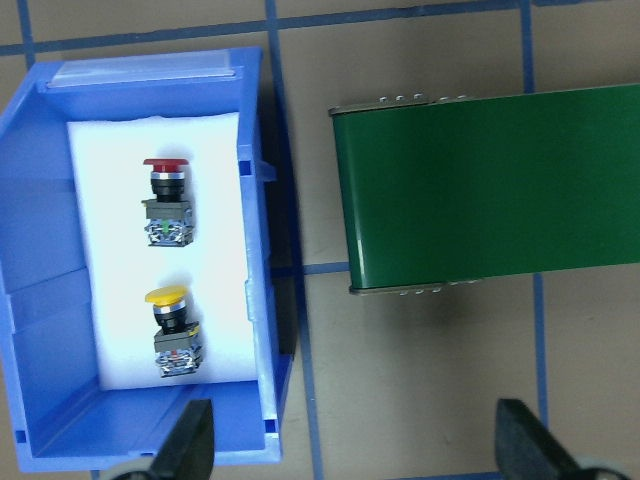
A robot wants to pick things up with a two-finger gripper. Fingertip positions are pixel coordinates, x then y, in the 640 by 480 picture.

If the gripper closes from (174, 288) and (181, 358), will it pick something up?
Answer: No

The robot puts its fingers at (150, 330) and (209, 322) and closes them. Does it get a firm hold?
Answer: Yes

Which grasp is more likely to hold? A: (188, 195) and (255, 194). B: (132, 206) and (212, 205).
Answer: B

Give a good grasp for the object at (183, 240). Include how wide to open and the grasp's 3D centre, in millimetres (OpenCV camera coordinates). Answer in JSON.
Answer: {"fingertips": [[139, 202], [205, 202]], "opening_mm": 61, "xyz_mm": [-137, -36, 423]}

